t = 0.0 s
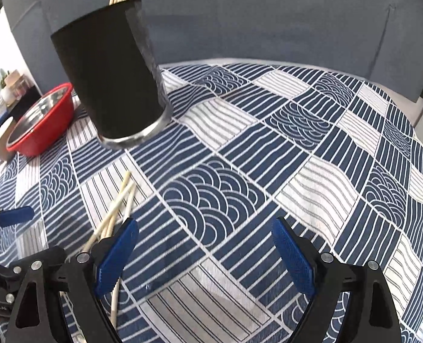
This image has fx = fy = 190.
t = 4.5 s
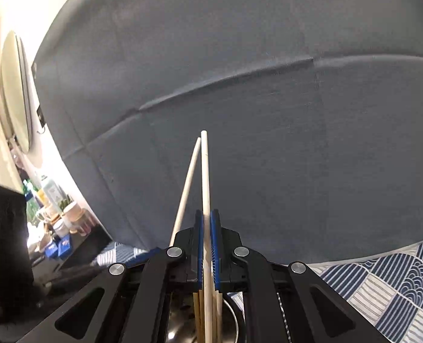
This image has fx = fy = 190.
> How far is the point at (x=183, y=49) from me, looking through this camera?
Around 16.3 centimeters.
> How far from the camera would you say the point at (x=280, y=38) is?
Around 12.9 centimeters.
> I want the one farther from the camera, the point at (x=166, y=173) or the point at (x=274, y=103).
The point at (x=166, y=173).
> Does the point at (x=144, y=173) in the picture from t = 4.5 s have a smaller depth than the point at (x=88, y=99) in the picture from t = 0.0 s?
No.
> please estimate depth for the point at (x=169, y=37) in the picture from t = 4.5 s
Around 16.0 centimeters.
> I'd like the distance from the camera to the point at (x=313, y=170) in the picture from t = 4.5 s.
Around 18.5 centimeters.
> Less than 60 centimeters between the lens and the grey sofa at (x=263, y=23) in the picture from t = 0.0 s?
Yes.
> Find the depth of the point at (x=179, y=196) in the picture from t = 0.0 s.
Around 16.8 centimeters.
